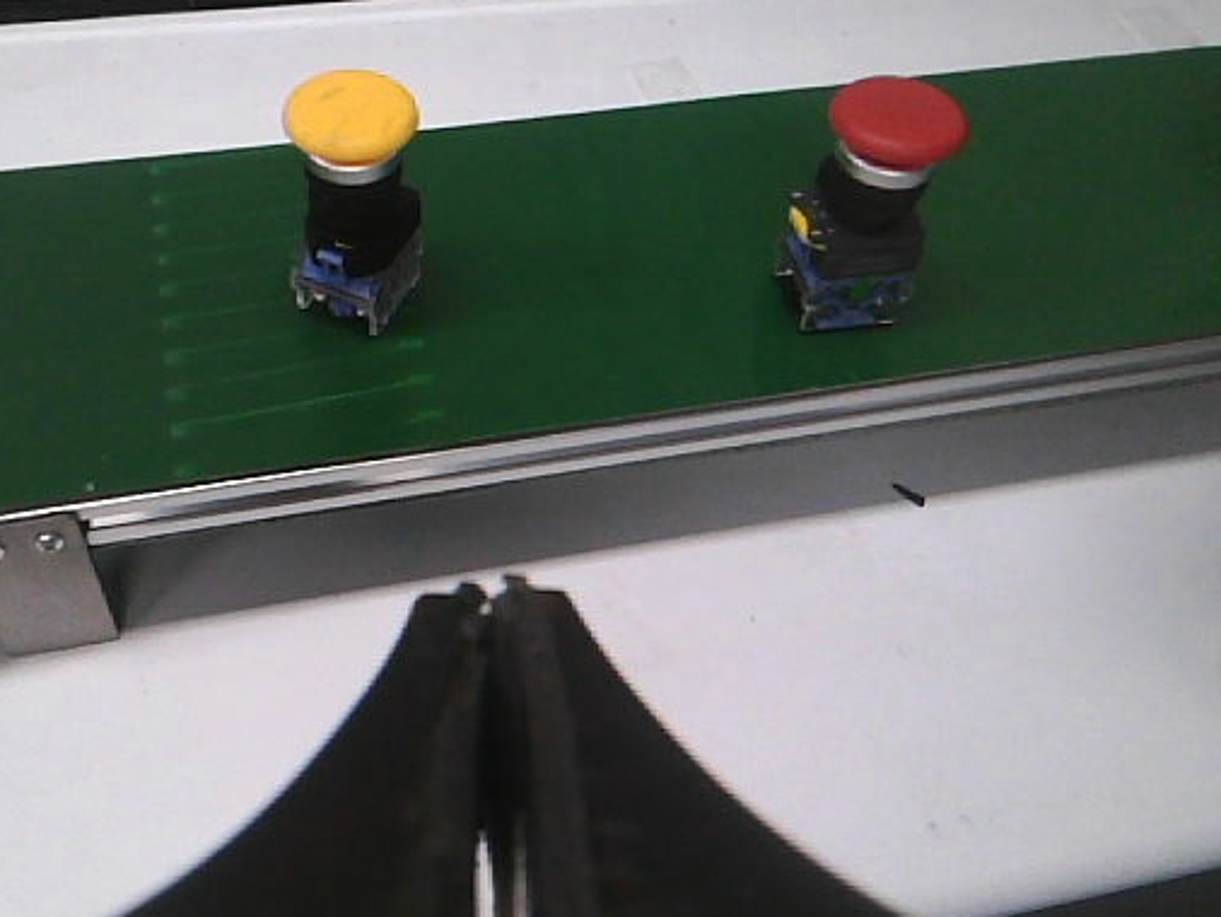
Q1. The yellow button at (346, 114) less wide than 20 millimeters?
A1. no

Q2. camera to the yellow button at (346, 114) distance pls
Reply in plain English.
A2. Along the camera's viewing axis, the yellow button at (346, 114) is 331 millimeters out.

